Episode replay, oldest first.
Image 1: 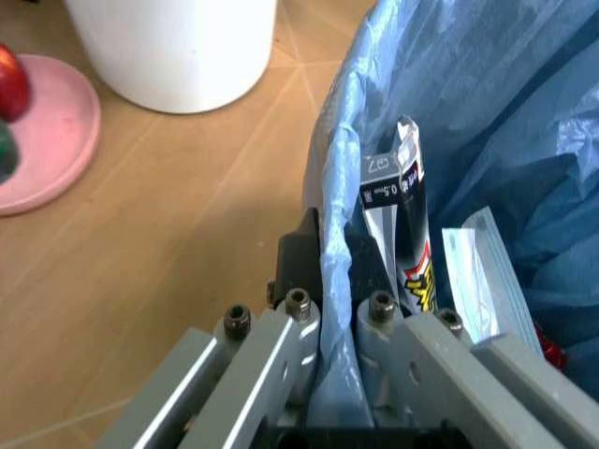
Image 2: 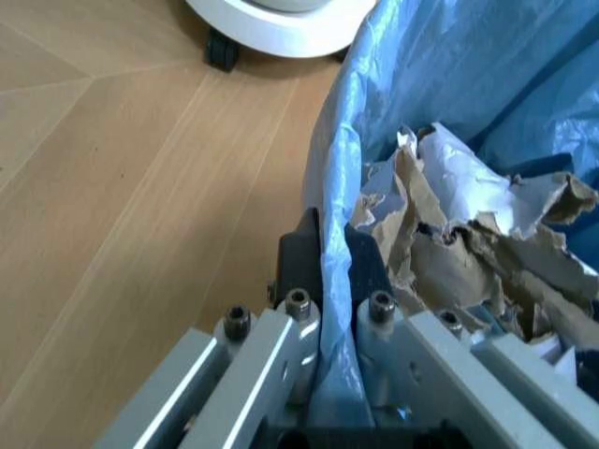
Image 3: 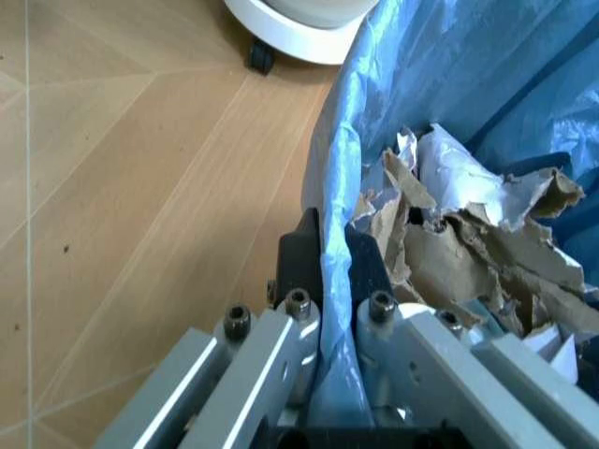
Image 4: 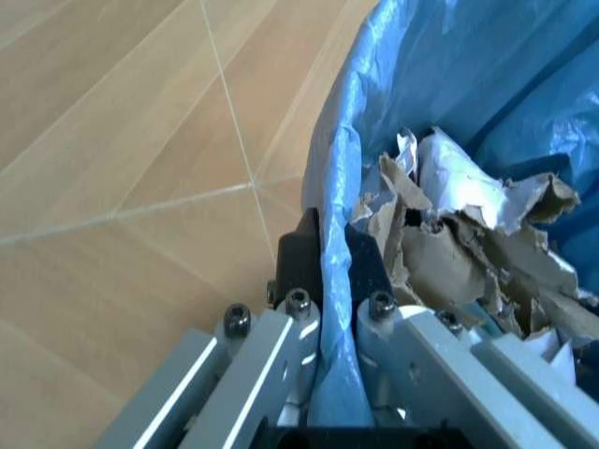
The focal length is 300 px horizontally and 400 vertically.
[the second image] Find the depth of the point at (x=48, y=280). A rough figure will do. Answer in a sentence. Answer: Its depth is about 0.36 m.
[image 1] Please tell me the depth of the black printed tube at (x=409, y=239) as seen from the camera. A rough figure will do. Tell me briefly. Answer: 0.16 m.
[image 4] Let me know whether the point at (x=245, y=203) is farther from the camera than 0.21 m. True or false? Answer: true
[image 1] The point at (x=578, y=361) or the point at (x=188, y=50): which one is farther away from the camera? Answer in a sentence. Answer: The point at (x=188, y=50) is the more distant one.
